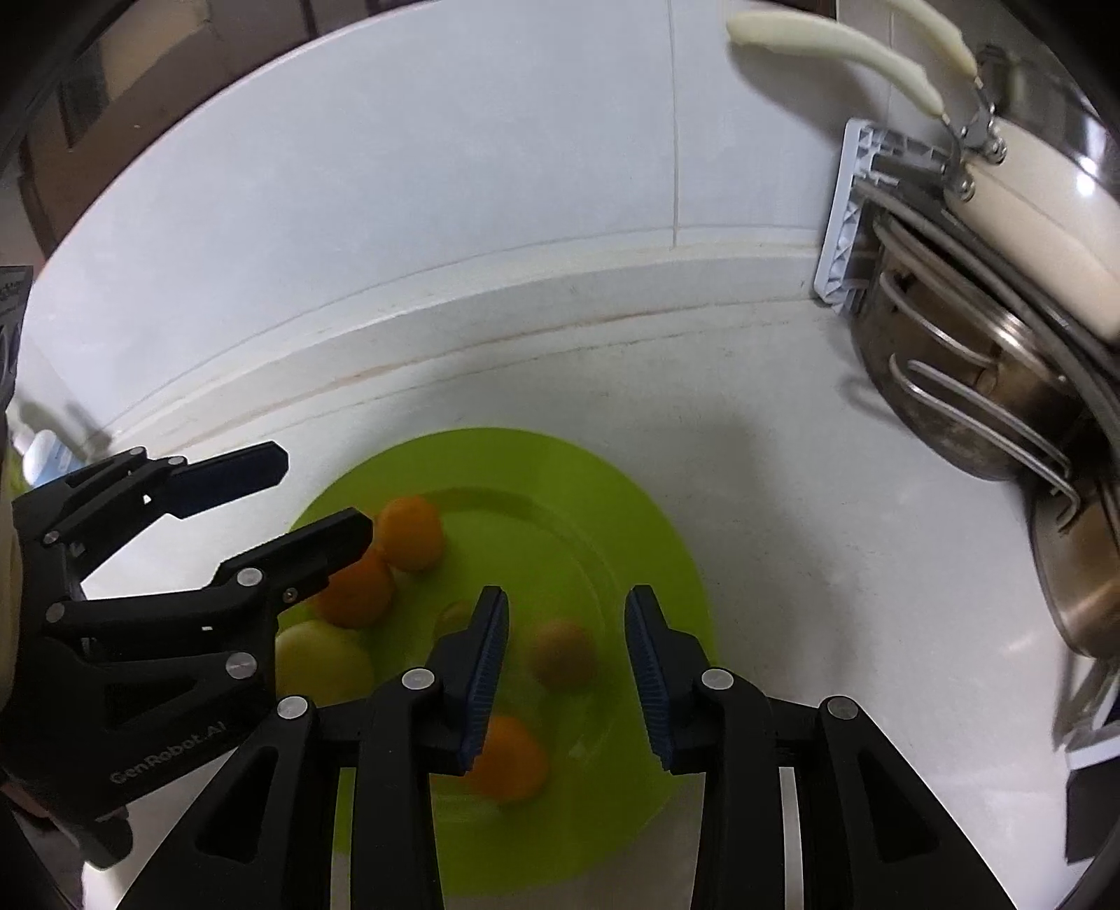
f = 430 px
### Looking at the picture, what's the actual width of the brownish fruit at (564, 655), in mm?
Just about 26 millimeters.

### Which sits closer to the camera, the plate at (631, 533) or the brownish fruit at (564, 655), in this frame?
That would be the brownish fruit.

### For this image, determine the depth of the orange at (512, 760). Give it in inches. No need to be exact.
Maybe 5 inches.

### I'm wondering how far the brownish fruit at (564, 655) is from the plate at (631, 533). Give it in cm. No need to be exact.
Looks like 6 centimeters.

